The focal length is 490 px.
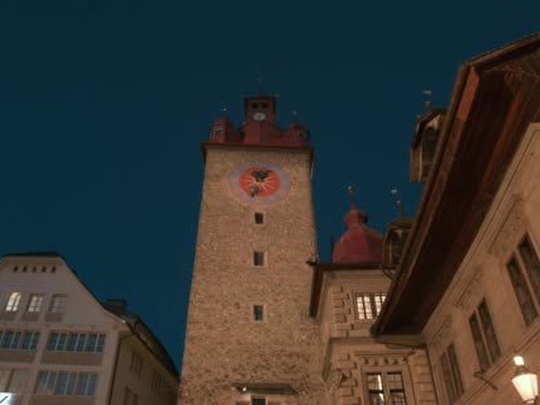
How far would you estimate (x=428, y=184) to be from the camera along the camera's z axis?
12.2 meters

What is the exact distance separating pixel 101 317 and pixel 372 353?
1571cm

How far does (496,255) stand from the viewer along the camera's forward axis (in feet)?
39.7

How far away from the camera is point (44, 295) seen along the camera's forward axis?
2828cm

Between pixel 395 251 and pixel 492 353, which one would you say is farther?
pixel 395 251

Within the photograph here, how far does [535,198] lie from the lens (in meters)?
9.84

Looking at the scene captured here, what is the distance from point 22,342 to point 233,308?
11892 mm

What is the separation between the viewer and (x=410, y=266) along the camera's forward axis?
587 inches

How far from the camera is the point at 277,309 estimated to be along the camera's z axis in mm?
30736

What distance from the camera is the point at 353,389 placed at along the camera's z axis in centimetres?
1884

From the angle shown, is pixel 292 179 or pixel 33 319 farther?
pixel 292 179

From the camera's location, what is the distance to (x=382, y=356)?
766 inches

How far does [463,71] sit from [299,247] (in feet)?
84.2

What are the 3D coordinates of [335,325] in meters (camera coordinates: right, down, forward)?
(2.75, 5.16, 20.74)

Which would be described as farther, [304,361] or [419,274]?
[304,361]

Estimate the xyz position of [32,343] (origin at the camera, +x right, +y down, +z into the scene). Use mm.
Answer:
(-12812, 7598, 26350)

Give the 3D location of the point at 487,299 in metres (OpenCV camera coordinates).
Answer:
(5.58, 2.48, 12.81)

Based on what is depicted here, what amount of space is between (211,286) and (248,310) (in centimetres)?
290

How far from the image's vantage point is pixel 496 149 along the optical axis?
10829mm

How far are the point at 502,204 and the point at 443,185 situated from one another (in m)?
1.34

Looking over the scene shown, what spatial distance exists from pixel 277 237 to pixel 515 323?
24047 millimetres

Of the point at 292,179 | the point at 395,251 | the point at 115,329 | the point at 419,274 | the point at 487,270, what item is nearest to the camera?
the point at 487,270

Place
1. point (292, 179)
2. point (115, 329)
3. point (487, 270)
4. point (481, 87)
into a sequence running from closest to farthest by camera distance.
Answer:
1. point (481, 87)
2. point (487, 270)
3. point (115, 329)
4. point (292, 179)
